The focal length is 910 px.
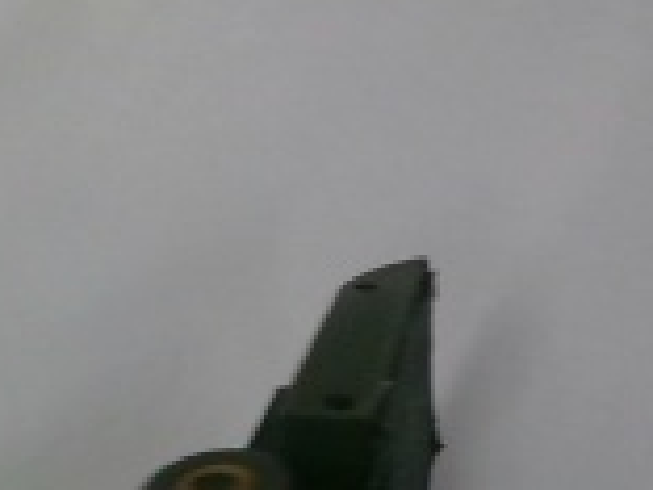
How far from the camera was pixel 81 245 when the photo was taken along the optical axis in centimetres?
15.5

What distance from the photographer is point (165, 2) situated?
0.571ft

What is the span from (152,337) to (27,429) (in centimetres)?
2.2

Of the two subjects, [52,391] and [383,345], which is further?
[52,391]

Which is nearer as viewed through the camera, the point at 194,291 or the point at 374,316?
the point at 374,316

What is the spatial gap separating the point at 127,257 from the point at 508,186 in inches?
2.56

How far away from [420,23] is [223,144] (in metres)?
0.044

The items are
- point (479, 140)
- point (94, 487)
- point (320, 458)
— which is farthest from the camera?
point (479, 140)

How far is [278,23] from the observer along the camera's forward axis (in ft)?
0.569

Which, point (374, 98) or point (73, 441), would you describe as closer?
point (73, 441)

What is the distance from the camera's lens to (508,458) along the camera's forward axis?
0.142 m

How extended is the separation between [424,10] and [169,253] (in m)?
0.067

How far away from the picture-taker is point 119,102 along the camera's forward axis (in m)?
0.165

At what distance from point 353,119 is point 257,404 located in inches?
2.12

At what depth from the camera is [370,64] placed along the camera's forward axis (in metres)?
0.171

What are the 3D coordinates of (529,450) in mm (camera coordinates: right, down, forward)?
(33, 33, 142)

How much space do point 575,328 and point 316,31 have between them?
0.236ft

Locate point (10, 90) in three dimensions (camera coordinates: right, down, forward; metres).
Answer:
(-0.051, -0.025, 0.166)

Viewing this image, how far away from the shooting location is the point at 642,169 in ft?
0.538

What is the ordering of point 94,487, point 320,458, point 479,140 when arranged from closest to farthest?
point 320,458 < point 94,487 < point 479,140

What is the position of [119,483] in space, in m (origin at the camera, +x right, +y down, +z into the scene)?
(-0.030, 0.035, 0.140)

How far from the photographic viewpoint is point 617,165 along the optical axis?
0.164 meters

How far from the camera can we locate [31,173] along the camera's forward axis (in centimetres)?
15.9
